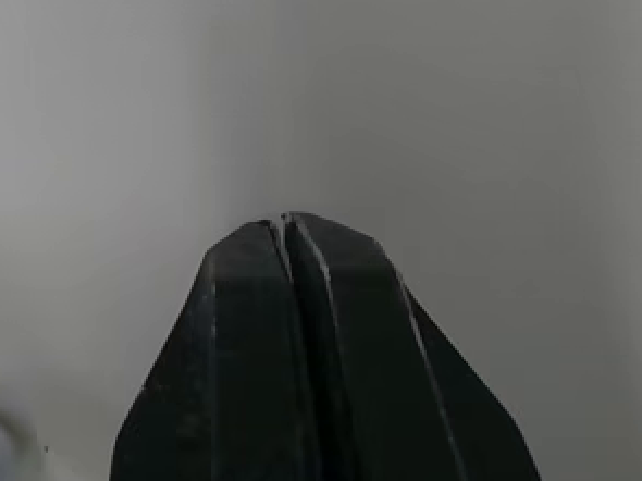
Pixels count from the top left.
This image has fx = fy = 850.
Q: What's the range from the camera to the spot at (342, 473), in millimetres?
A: 64 millimetres.
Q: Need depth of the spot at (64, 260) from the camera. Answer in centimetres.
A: 10.8 centimetres.
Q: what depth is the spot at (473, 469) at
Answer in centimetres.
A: 6.5 centimetres.
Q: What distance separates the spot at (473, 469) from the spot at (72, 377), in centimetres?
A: 6.4 centimetres.
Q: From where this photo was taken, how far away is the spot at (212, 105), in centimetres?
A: 10.6 centimetres.
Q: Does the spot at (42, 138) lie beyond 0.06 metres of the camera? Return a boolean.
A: True
